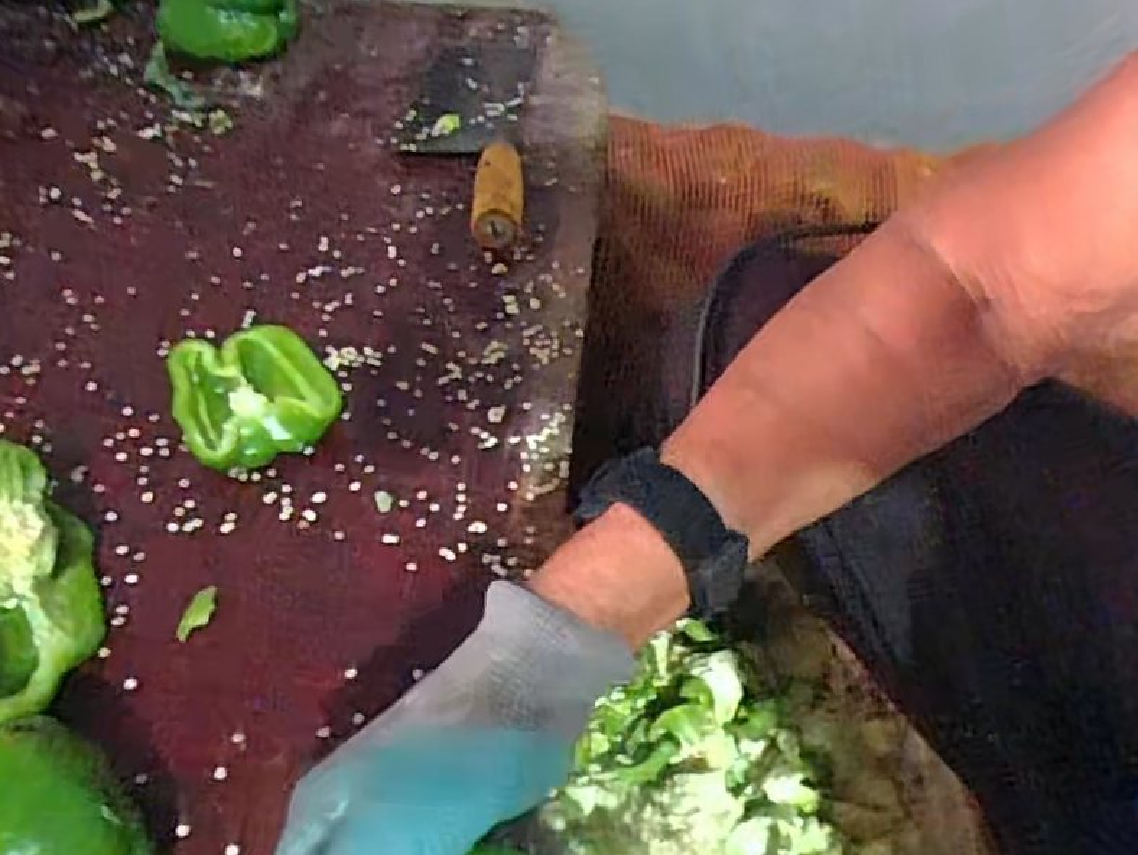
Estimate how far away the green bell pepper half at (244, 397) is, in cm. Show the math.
Edge pixels: (170, 397), (343, 397)
Physical size ≈ 8.8 cm
Size in the image = 343 - 170 = 173 px
Focal length ≈ 900 px
Depth = focal length · physical size / size in the image = 900 · 8.8 / 173 = 45.8 cm
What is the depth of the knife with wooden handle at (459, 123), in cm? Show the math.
Edge pixels: (504, 42), (487, 248)
Physical size ≈ 14.2 cm
Size in the image = √((504 - 487)² + (248 - 42)²) = 207 px
Depth = focal length · physical size / size in the image = 900 · 14.2 / 207 = 61.7 cm
